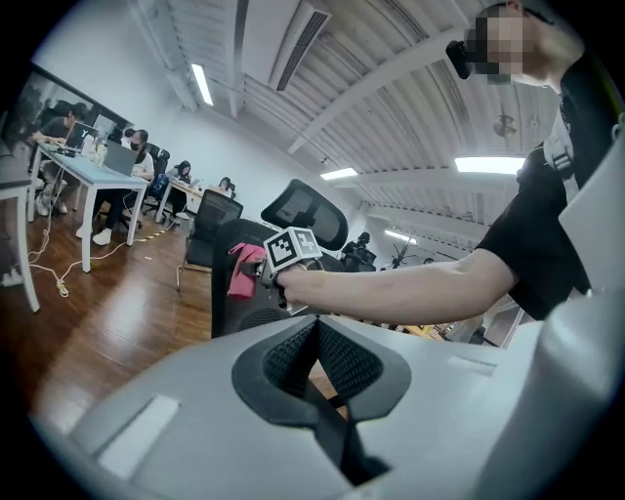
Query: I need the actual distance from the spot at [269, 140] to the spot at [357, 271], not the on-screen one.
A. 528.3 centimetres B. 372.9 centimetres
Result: B
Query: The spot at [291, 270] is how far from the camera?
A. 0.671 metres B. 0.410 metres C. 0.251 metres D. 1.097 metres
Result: C
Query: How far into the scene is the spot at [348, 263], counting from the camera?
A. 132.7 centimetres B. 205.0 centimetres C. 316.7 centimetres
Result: B
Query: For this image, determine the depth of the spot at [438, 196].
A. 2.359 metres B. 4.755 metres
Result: A
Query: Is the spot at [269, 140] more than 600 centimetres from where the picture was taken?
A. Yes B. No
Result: B
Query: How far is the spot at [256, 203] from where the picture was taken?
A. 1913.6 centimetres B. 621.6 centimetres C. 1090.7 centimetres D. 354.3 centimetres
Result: D
